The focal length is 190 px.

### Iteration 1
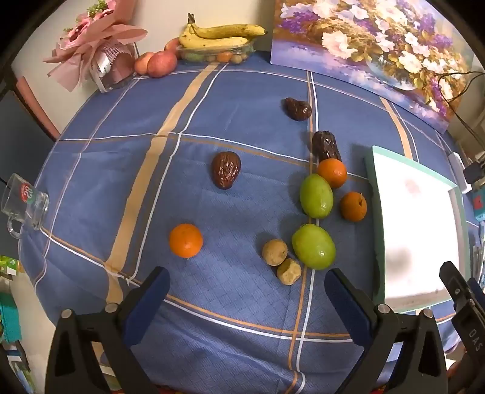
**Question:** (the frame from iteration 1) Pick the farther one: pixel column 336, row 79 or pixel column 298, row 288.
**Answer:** Pixel column 336, row 79.


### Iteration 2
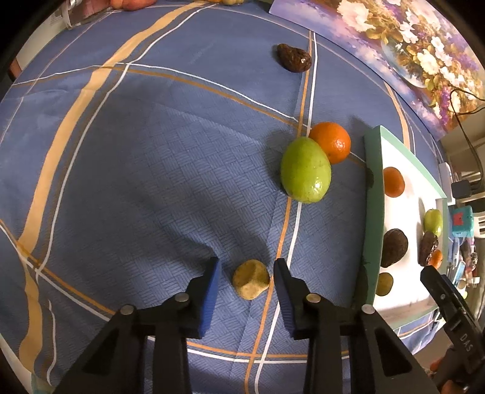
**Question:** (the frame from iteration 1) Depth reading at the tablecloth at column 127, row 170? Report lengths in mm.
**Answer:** 225 mm.

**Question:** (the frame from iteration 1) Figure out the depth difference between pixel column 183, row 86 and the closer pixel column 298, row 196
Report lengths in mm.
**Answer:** 81 mm.


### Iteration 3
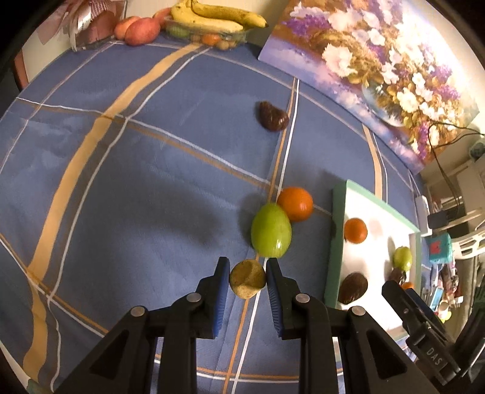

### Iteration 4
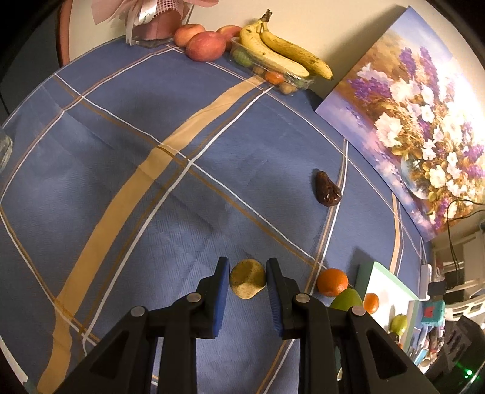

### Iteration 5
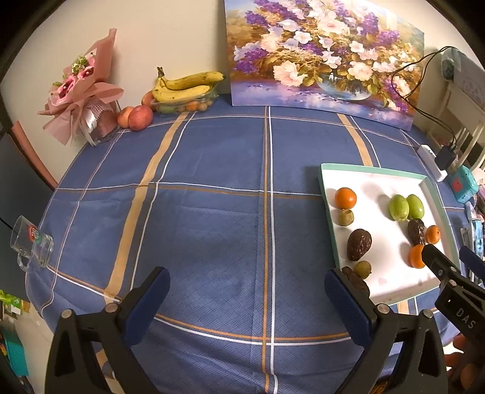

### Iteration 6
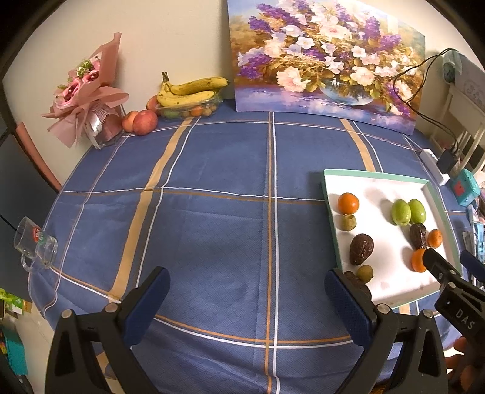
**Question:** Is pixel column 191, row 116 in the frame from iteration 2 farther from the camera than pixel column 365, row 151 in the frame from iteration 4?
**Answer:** No.

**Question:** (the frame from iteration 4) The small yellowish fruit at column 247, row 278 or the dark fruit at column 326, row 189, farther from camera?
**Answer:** The dark fruit.

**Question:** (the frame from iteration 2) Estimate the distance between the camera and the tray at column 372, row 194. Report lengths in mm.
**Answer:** 153 mm.

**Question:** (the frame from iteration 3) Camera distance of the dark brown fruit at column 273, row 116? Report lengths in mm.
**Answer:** 208 mm.

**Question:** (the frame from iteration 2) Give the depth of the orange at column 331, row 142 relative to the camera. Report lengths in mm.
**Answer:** 126 mm.

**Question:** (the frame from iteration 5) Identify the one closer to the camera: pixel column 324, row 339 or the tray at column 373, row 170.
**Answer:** Pixel column 324, row 339.

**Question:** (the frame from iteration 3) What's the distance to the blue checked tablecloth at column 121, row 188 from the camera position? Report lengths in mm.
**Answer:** 147 mm.

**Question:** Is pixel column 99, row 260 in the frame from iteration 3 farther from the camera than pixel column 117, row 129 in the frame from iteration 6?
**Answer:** No.

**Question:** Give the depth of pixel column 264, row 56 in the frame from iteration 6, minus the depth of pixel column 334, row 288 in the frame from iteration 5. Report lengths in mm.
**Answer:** 239 mm.

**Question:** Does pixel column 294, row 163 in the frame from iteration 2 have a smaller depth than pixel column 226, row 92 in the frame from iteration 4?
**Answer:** Yes.

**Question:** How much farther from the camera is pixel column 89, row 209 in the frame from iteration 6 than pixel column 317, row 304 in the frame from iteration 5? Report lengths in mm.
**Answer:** 108 mm.

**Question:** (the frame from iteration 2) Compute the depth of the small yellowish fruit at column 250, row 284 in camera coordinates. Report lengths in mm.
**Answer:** 107 mm.

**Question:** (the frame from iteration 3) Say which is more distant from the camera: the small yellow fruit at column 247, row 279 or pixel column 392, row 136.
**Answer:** Pixel column 392, row 136.

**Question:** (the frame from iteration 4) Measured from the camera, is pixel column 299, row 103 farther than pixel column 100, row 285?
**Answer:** Yes.

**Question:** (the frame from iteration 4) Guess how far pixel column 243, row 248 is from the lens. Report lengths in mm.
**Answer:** 184 mm.

